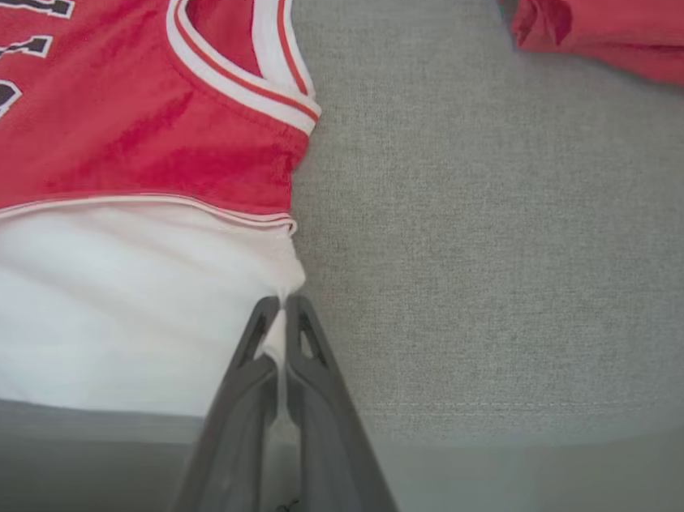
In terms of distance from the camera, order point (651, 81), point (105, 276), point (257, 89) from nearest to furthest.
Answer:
point (105, 276) → point (257, 89) → point (651, 81)

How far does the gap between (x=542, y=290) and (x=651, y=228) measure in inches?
2.97

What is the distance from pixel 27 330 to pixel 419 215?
0.659 feet

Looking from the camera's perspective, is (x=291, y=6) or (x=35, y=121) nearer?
(x=35, y=121)

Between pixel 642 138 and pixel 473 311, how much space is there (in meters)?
0.147

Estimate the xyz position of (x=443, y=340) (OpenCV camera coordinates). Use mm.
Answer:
(55, 46, 220)

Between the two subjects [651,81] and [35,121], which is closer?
[35,121]

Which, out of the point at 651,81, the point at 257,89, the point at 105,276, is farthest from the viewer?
the point at 651,81

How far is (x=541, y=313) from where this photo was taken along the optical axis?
227 millimetres

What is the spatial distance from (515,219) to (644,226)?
76 millimetres

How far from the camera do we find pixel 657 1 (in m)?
0.230

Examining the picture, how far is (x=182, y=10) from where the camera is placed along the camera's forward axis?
22.2 centimetres

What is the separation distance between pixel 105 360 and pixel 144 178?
0.092 metres

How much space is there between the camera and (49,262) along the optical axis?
0.169 meters

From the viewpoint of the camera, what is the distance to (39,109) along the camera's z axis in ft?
0.642

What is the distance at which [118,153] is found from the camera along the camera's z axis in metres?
0.197

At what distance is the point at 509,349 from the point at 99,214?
0.222 metres

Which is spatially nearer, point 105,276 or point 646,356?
point 105,276

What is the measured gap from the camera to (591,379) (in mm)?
228

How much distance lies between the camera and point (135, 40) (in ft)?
0.711

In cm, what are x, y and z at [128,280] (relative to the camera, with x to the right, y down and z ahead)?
(-9.5, 1.1, 16.9)

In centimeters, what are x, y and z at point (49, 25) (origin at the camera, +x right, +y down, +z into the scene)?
(-16.1, -12.8, 21.2)

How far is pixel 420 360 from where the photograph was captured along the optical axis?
8.56 inches
